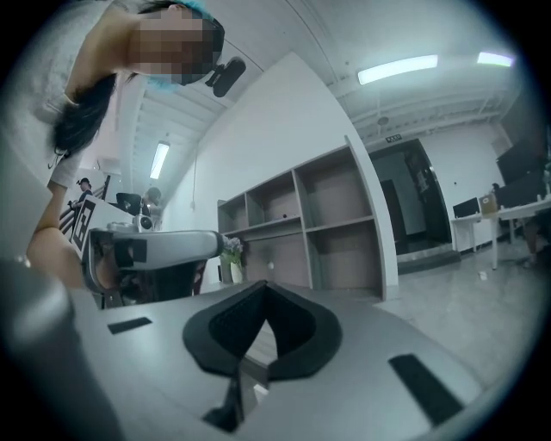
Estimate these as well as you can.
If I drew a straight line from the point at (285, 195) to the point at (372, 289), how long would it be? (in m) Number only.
0.610
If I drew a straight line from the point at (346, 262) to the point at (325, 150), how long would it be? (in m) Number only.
0.558
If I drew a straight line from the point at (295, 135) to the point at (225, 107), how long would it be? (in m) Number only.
1.541
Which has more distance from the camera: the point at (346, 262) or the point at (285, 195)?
point at (285, 195)
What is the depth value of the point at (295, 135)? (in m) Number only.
0.727
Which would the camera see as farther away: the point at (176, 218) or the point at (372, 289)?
point at (176, 218)
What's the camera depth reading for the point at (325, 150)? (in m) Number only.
0.610
